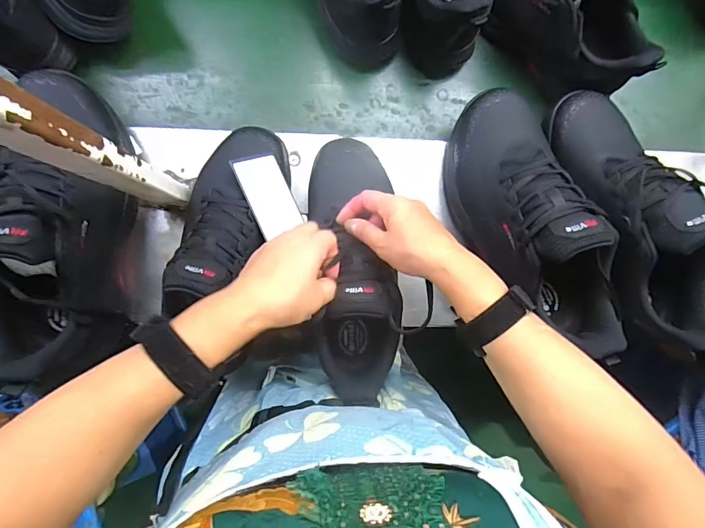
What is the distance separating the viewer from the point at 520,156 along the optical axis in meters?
0.447

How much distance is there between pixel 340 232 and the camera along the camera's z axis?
0.412 meters

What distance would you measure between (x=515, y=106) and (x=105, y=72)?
1.611 feet

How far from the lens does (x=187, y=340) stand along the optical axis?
0.883 feet

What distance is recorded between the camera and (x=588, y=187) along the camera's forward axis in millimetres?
464

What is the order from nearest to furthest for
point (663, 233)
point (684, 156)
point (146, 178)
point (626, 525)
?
point (626, 525)
point (146, 178)
point (663, 233)
point (684, 156)

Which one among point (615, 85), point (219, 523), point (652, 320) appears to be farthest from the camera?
point (615, 85)

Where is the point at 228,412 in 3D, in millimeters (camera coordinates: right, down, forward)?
(-138, 167, 463)

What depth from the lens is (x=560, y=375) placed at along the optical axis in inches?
11.14

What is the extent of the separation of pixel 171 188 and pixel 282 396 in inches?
9.45

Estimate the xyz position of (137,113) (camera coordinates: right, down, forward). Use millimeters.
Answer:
(-267, -187, 515)

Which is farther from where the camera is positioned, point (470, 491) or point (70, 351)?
point (70, 351)

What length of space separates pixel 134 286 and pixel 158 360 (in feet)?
0.897

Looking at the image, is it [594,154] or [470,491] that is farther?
[594,154]

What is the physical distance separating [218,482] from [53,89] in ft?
1.364

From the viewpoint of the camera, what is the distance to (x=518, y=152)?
44.8 cm

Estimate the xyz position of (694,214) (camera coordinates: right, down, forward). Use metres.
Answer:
(0.330, -0.048, 0.400)

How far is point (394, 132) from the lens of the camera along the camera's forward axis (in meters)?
0.543

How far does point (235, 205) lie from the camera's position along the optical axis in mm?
416

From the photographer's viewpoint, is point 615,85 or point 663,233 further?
point 615,85

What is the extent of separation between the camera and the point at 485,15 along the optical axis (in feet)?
1.425

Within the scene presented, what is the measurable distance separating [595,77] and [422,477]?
514 mm

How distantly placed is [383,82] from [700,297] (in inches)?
17.64
